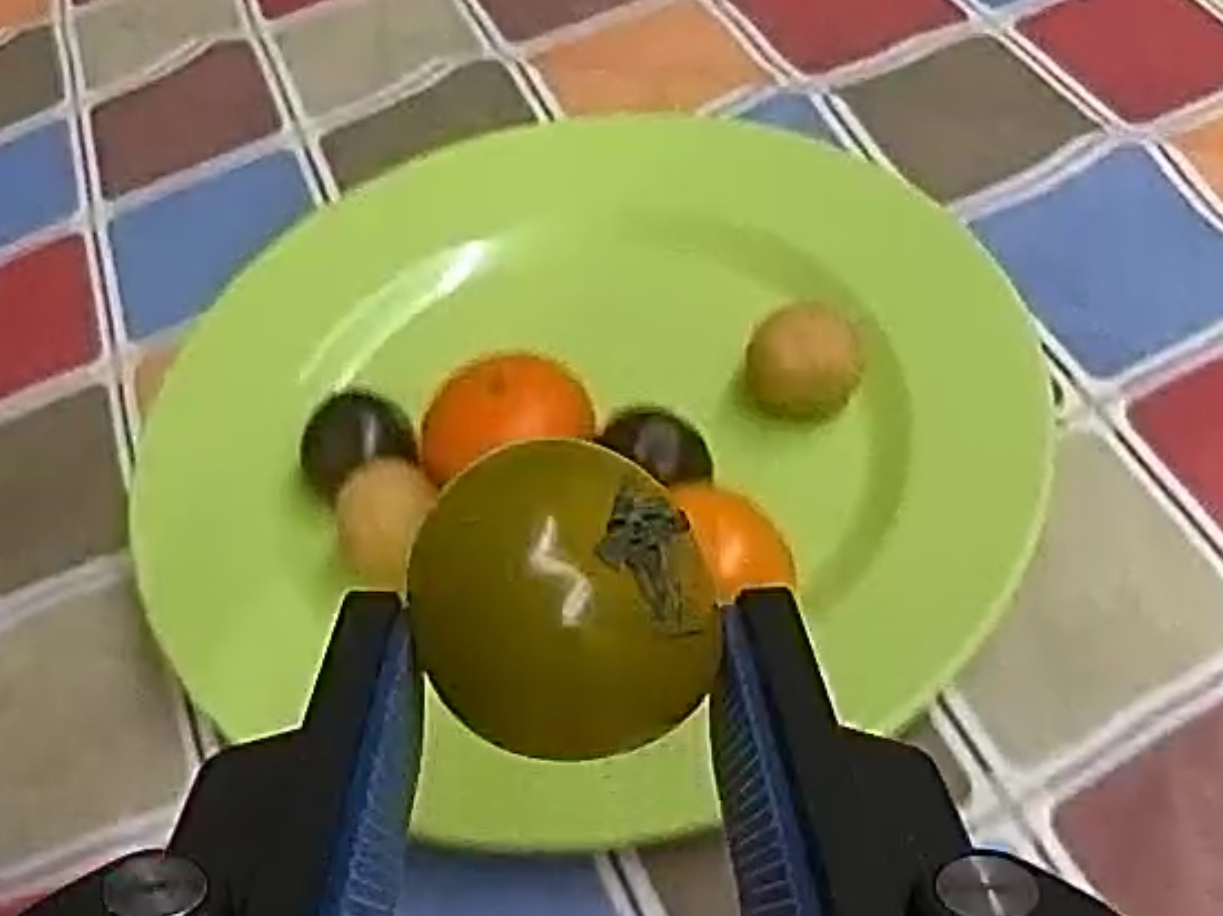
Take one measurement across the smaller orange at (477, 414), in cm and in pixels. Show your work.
Actual size ≈ 3.8 cm
Endpoints: (419, 434), (580, 382)
Apparent size = √((580 − 419)² + (434 − 382)²) = 169 px
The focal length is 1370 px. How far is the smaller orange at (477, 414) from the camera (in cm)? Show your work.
Depth = focal length × actual size ÷ apparent size = 1370 × 3.8 ÷ 169 = 30.8 cm
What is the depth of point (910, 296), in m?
0.335
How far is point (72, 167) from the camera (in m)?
0.467
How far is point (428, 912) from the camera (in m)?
0.253
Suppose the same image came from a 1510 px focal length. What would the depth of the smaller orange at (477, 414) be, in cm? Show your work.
Depth = focal length × actual size ÷ apparent size = 1510 × 3.8 ÷ 169 = 34.0 cm
